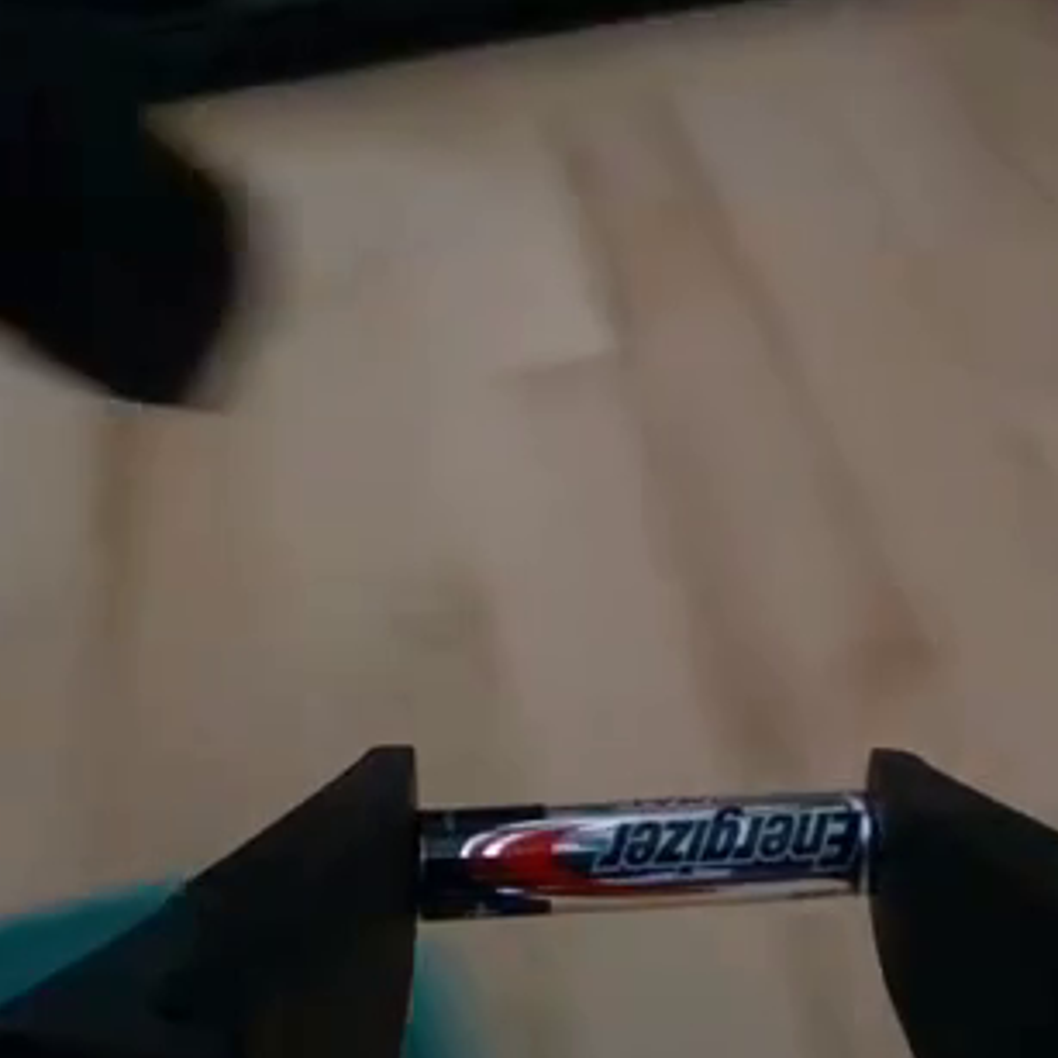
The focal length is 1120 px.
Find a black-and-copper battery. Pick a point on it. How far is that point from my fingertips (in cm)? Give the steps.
Where the fingertips would meet: at (635, 802), depth ≈ 11.0 cm
Black-and-copper battery: at (656, 852), depth ≈ 8.6 cm
Forward = object depth - fingertip depth = 8.6 - 11.0 = -2.4 cm
Right of the fingertips ≈ -0.1 cm
Down from the fingertips ≈ 0.0 cm
Distance = sqrt(forward^2 + right^2 + down^2) = sqrt((-2.4)^2 + (-0.1)^2 + 0.0^2) = 2.4 cm
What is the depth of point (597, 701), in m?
0.23
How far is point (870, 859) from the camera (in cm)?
9.1
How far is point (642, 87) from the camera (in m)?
0.35
